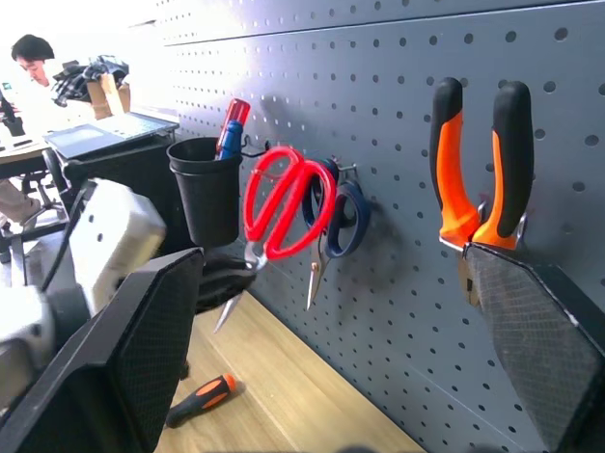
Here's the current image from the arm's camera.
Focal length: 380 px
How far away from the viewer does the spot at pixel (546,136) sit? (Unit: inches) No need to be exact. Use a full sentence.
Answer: The spot at pixel (546,136) is at a depth of 8 in.
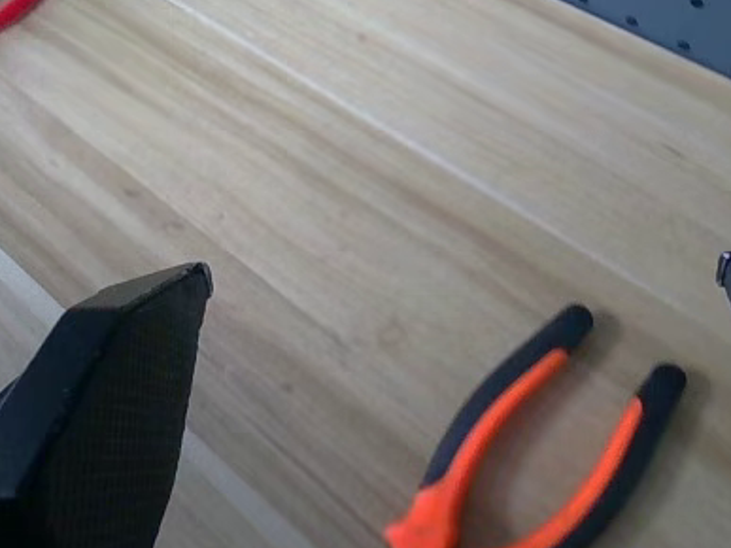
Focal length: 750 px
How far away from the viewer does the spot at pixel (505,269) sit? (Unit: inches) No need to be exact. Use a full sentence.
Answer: The spot at pixel (505,269) is at a depth of 10 in.
